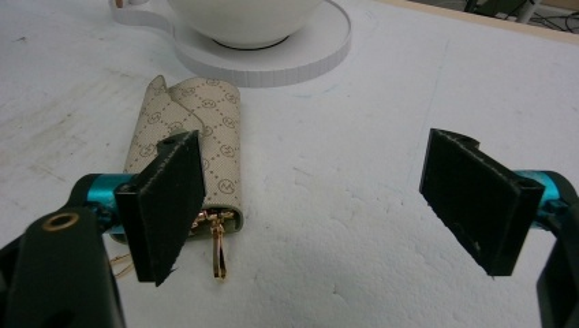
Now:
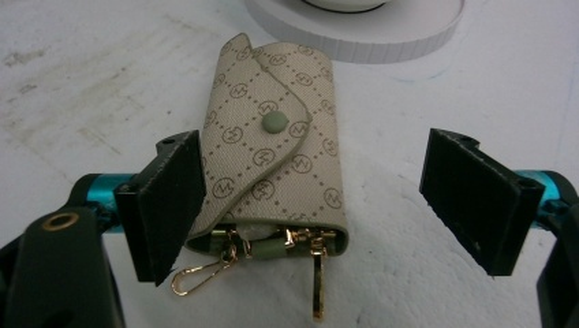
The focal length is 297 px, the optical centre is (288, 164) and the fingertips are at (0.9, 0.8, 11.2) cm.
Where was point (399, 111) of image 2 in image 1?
[297, 120]
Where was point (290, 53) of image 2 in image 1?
[198, 86]
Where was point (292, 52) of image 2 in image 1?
[201, 85]
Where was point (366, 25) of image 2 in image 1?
[271, 57]
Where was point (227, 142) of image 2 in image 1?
[143, 156]
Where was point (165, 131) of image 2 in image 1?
[105, 159]
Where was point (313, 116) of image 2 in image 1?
[213, 130]
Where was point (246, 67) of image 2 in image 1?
[161, 100]
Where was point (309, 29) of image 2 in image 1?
[222, 66]
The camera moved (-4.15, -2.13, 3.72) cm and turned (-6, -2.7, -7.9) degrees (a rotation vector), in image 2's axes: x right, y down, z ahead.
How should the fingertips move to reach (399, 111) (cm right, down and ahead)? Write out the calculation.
Same point in image 1: (297, 120)
Lens distortion: small
With the camera's turn undone = (297, 120) rotated by (6, 2.7, 7.9) degrees = (320, 90)
Shift in x = 320 - 399 = -79 px
Pixels from centre = 320 - 288 = 32 px
Depth = (focal length * move right - pixels from centre * move ahead) / shift = (297 * (-4.15) - 32 * 3.72) / (-79) = (-1232.55 - 119.04) / (-79) = -1351.59 / (-79) = 17.1 cm
Right of the camera = (x - centre x) * depth / focal length = (399 - 288) * 17.1 / 297 = 6.4 cm
Down from the camera = (y - centre y) * depth / focal length = (111 - 164) * 17.1 / 297 = -3.1 cm
Offset = (right, down, depth) - fingertips = (6.4, -3.1, 17.1) - (0.9, 0.8, 11.2) = (5.5, -3.9, 5.9) cm
Between the fingers? no
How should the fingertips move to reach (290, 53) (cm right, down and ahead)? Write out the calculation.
Same point in image 1: (198, 86)
Lens distortion: small
With the camera's turn undone = (198, 86) rotated by (6, 2.7, 7.9) degrees = (224, 42)
Shift in x = 224 - 290 = -66 px
Pixels from centre = 224 - 288 = -64 px
Depth = (focal length * move right - pixels from centre * move ahead) / shift = (297 * (-4.15) - (-64) * 3.72) / (-66) = (-1232.55 - (-238.08)) / (-66) = -994.47 / (-66) = 15.1 cm
Right of the camera = (x - centre x) * depth / focal length = (290 - 288) * 15.1 / 297 = 0.1 cm
Down from the camera = (y - centre y) * depth / focal length = (53 - 164) * 15.1 / 297 = -5.6 cm
Offset = (right, down, depth) - fingertips = (0.1, -5.6, 15.1) - (0.9, 0.8, 11.2) = (-0.8, -6.4, 3.9) cm
Between the fingers? no
